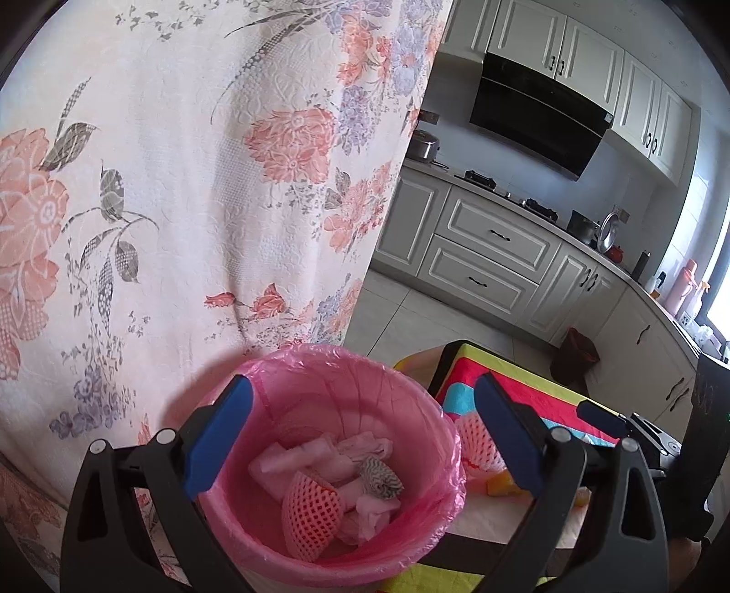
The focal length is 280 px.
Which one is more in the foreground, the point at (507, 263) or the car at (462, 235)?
Not visible.
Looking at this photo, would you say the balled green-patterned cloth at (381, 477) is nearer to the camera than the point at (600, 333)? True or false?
True.
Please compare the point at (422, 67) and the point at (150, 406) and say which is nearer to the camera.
The point at (150, 406).
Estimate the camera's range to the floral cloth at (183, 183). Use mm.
142 millimetres.
